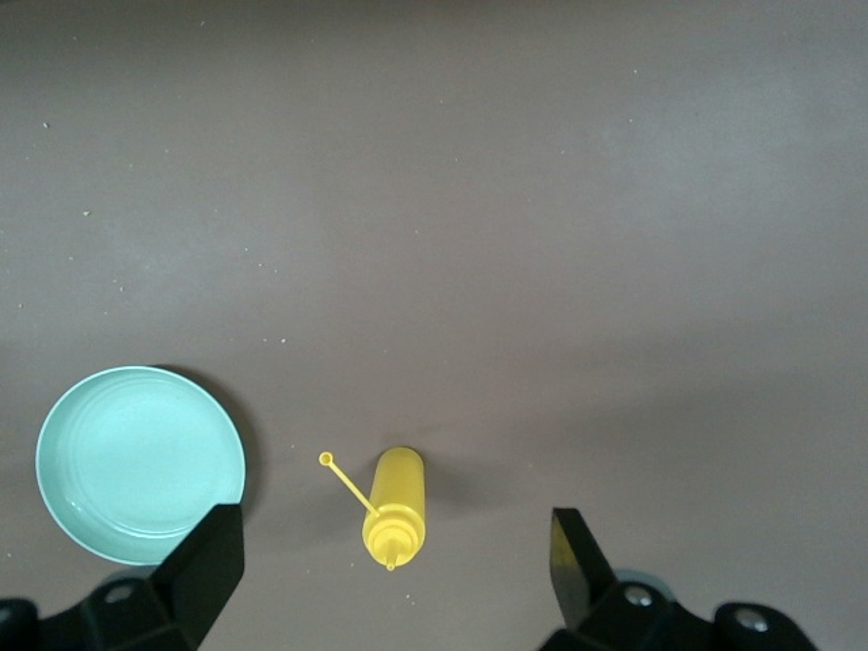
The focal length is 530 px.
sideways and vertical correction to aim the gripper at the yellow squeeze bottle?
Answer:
1.9 cm to the left and 11.4 cm down in the gripper frame.
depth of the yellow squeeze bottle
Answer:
The camera is 38.7 cm from the yellow squeeze bottle.
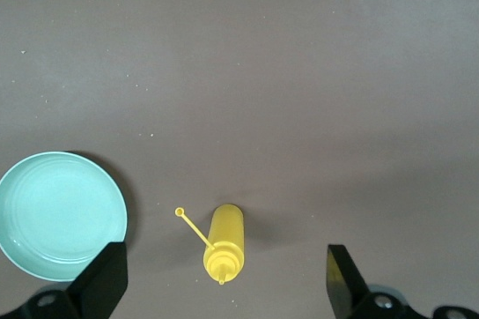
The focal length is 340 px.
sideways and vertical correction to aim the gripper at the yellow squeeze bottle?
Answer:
1.9 cm to the left and 11.1 cm down in the gripper frame.
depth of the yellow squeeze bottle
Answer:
The camera is 38.7 cm from the yellow squeeze bottle.
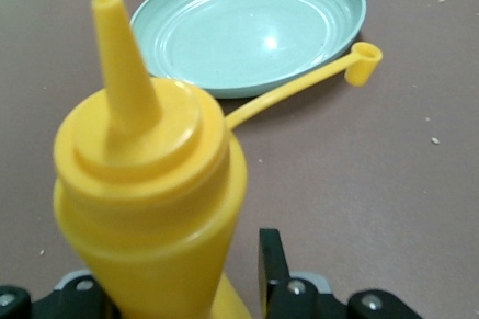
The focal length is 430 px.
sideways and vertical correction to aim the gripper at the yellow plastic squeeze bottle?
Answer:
0.5 cm to the left and 5.3 cm up in the gripper frame.
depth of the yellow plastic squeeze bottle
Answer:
The camera is 7.6 cm from the yellow plastic squeeze bottle.
